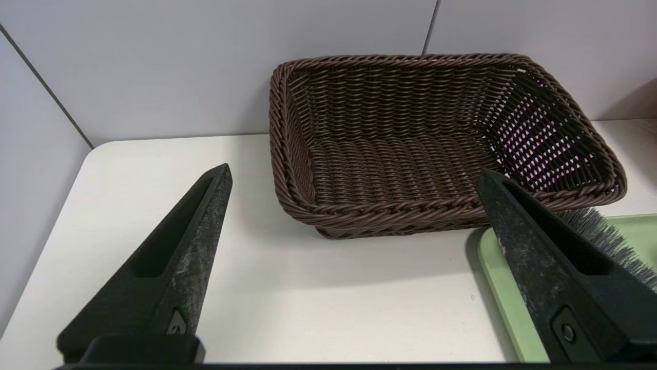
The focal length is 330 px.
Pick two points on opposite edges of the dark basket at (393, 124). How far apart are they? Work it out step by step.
Real size ≈ 30.0 cm
Opposite edges: (271, 151), (595, 132)
Apparent size = √((595 − 271)² + (151 − 132)²) = 325 px
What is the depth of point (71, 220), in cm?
34.4
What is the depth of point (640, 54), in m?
0.391
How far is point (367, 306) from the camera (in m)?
0.300
